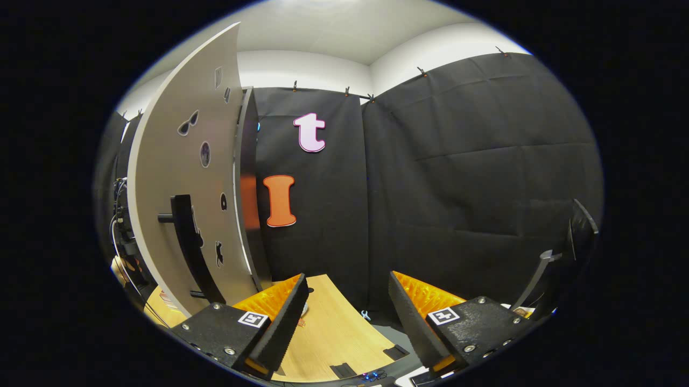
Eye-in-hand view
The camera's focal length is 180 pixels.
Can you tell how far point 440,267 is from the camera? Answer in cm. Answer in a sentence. The depth of point 440,267 is 64.8 cm.
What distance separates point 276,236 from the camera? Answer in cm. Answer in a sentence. Along the camera's viewing axis, point 276,236 is 90.0 cm out.
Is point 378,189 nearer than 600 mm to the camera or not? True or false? false
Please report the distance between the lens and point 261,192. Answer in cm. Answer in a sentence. In camera coordinates, point 261,192 has a depth of 84.9 cm.
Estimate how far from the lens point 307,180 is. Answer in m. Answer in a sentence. From the lens, point 307,180 is about 0.964 m away.
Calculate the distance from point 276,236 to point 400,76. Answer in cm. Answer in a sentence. A string stretched from point 276,236 to point 400,76 would measure 175.3 cm.
